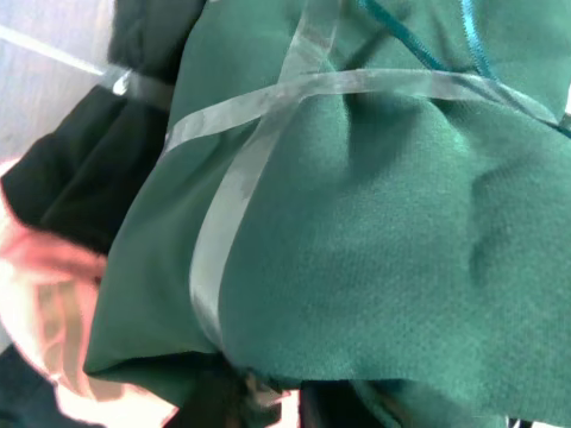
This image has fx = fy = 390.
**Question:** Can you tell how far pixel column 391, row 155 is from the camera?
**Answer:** 3.2 in.

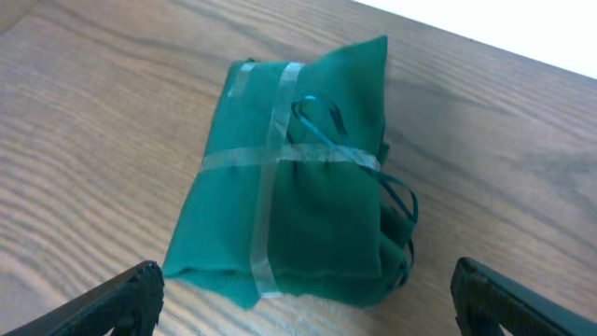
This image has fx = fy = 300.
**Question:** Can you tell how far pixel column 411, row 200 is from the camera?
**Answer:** 8.7 in.

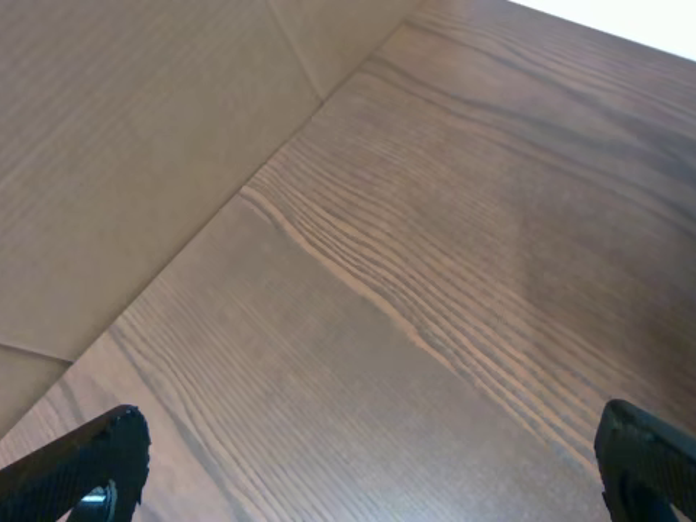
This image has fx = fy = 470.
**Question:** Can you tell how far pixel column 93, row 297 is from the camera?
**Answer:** 17.9 in.

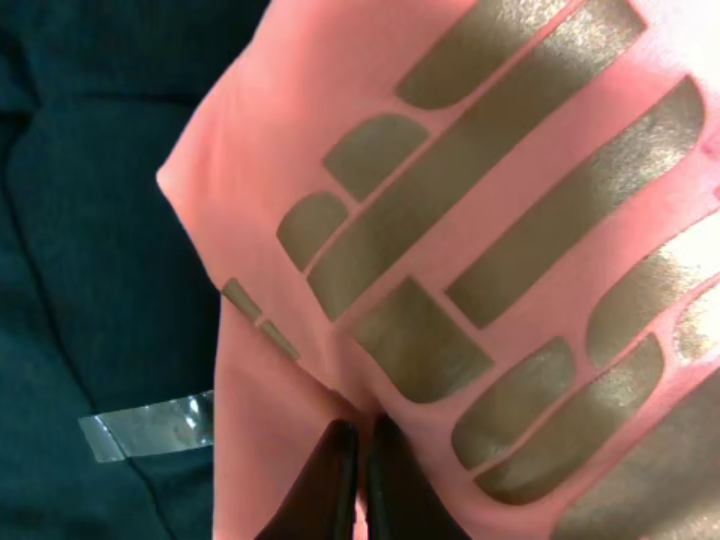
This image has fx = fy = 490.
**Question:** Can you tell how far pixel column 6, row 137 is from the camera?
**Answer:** 3.8 in.

